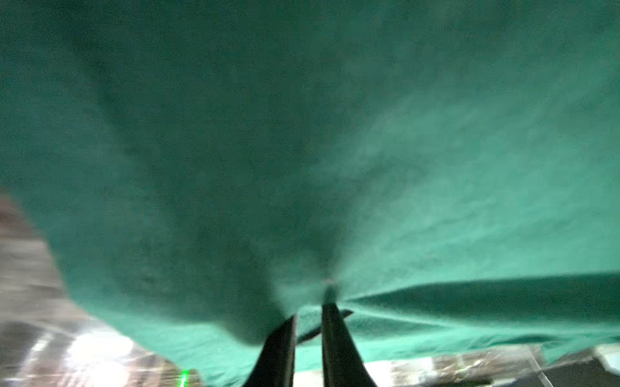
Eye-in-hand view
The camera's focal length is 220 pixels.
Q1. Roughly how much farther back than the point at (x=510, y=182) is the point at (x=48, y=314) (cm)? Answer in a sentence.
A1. From the viewpoint, the point at (x=48, y=314) is farther than the point at (x=510, y=182) by approximately 2.6cm.

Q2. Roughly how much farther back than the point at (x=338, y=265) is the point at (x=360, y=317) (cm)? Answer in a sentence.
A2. From the viewpoint, the point at (x=360, y=317) is farther than the point at (x=338, y=265) by approximately 4.6cm.

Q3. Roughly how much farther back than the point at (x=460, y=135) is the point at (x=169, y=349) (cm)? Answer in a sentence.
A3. From the viewpoint, the point at (x=169, y=349) is farther than the point at (x=460, y=135) by approximately 6.3cm.

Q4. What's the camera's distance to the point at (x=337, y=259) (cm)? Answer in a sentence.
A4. The photo places the point at (x=337, y=259) at a depth of 7.8cm.

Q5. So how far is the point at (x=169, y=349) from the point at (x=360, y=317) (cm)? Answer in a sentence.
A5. A straight line from the point at (x=169, y=349) to the point at (x=360, y=317) would be 10.2cm long.

